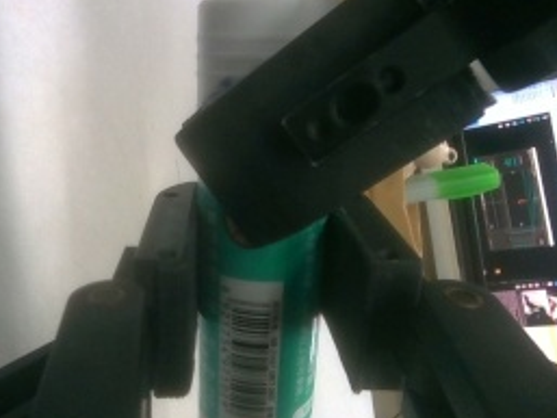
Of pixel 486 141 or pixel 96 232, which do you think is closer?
pixel 96 232

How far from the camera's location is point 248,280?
0.078m

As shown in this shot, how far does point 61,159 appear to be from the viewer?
13.2 cm

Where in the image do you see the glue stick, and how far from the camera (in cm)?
(256, 360), 8.2 cm

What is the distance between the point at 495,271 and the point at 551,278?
171 millimetres

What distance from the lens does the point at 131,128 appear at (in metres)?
0.167

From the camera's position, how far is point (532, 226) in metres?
1.687

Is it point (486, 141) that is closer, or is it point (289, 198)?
point (289, 198)

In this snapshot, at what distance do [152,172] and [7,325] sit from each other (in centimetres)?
8.2

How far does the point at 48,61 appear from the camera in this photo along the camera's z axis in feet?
0.430

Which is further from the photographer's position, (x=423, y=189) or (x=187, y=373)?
(x=423, y=189)

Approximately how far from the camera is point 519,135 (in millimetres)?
1682

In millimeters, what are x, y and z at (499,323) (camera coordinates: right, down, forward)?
(29, 15, 67)

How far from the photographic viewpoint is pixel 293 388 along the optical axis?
8.5 centimetres

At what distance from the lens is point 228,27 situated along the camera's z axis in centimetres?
7.3

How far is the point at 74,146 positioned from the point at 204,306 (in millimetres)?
82

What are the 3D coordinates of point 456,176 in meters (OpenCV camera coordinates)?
(0.113, -0.021, 0.320)

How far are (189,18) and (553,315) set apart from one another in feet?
5.968
